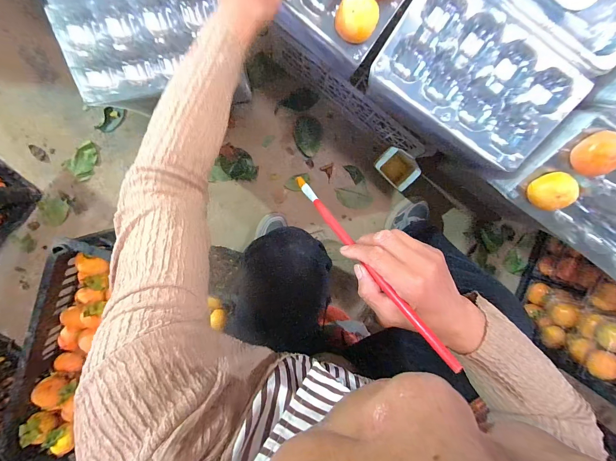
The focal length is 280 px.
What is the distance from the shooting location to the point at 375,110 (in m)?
0.625

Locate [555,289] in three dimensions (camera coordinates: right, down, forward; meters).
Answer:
(0.678, 0.161, 0.777)

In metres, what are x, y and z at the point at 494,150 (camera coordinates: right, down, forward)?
(0.277, -0.120, 0.422)

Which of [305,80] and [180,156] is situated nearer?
[180,156]

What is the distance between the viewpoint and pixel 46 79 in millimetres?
740

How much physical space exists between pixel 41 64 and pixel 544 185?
1131 mm

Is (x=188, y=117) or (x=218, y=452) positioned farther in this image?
(x=188, y=117)

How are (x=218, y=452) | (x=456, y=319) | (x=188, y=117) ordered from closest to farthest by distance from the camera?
1. (x=218, y=452)
2. (x=456, y=319)
3. (x=188, y=117)

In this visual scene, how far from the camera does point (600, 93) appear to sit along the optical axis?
0.370 m

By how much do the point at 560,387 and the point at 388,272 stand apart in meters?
0.245

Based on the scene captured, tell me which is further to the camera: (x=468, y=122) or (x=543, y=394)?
(x=468, y=122)

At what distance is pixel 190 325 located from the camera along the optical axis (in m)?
0.231

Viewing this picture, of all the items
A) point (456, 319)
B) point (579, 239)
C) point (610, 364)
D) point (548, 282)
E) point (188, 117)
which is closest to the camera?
point (456, 319)

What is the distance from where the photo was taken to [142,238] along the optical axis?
9.99 inches

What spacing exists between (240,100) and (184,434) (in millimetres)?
745

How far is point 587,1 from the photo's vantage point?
1.208ft

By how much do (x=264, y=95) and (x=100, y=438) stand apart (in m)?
0.749

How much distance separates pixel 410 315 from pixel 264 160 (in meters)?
0.636

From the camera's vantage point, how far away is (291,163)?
0.778 m

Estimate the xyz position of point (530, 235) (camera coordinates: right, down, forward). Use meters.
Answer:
(0.624, 0.015, 0.796)

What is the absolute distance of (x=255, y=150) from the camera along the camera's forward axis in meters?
0.779

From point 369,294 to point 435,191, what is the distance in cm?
64.3

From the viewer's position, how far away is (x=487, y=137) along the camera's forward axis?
42.5cm
